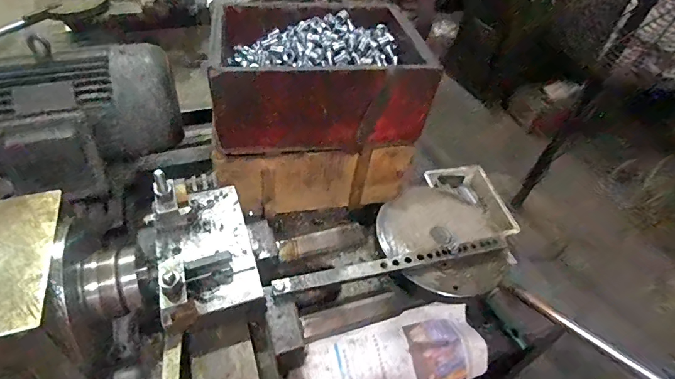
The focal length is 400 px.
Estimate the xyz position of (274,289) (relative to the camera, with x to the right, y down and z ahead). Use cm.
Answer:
(-8.1, 12.6, 50.8)

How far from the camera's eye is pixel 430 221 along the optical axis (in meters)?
0.617

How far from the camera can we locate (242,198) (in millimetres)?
700

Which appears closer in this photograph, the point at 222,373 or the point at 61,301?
the point at 61,301

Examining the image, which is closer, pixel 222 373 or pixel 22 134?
pixel 222 373

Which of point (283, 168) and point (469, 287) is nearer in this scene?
point (469, 287)

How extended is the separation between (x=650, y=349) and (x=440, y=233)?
1.606 meters

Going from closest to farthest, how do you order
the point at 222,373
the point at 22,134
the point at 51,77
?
the point at 222,373, the point at 22,134, the point at 51,77

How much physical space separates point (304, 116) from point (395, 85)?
0.148 m

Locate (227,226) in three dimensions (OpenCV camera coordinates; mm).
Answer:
(-144, 47, 512)

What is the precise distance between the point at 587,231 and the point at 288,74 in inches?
63.15

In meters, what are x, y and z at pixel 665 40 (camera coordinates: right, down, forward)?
(1.349, -0.625, 1.718)

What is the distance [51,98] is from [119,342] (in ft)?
1.207

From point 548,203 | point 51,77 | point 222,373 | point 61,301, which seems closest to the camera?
point 61,301

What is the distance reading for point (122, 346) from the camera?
47.5 cm

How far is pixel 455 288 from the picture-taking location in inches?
21.80

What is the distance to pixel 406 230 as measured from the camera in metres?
0.612

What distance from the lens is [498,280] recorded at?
1.854 feet

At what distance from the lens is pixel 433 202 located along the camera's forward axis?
0.640 metres

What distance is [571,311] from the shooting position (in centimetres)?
175.6

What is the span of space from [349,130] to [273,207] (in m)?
0.208

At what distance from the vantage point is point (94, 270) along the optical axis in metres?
0.393

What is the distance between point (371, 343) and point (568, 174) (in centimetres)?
150.8
